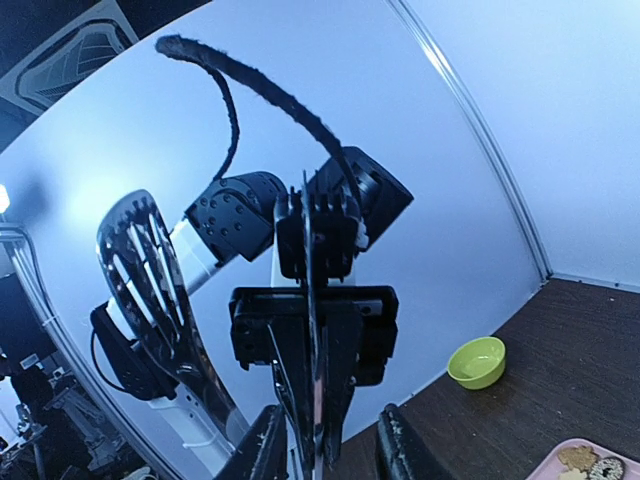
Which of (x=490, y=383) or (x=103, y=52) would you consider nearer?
(x=490, y=383)

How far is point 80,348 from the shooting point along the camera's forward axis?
56.7 centimetres

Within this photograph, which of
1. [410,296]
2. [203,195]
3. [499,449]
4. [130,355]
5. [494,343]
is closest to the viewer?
[203,195]

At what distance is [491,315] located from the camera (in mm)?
719

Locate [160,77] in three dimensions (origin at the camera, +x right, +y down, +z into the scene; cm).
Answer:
(-33.1, -32.1, 57.5)

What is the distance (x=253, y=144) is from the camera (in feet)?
2.02

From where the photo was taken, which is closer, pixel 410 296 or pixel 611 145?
pixel 611 145

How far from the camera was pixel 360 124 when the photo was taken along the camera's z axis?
65.0cm

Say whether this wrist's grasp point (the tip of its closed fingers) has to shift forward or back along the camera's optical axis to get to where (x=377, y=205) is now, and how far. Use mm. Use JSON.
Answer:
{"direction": "forward", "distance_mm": 152}

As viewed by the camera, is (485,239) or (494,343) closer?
(494,343)

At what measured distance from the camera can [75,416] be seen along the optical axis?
919mm

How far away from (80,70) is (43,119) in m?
1.71

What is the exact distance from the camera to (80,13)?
1.29m

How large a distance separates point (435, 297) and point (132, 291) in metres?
0.61

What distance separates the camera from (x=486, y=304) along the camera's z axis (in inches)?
28.17

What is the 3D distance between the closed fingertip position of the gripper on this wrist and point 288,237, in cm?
8.8

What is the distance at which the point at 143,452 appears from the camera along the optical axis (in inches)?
22.60

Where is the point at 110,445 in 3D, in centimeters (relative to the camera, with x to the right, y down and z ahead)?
(-80.2, 77.6, 92.3)

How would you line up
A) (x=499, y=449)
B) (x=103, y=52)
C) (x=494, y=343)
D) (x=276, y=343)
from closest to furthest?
1. (x=276, y=343)
2. (x=499, y=449)
3. (x=494, y=343)
4. (x=103, y=52)

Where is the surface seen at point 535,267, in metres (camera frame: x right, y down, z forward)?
(0.527, 0.075, 0.738)

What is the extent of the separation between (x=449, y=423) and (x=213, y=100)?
0.73 m

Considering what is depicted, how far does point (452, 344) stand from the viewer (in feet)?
2.31

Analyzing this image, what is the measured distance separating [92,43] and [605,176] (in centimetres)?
248.7

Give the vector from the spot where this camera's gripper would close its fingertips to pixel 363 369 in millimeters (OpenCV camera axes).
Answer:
(23, 30, 113)

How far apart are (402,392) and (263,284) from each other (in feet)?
1.28

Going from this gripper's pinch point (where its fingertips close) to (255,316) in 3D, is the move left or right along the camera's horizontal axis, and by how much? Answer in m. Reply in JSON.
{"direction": "left", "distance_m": 0.041}

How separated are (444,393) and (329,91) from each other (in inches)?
24.98
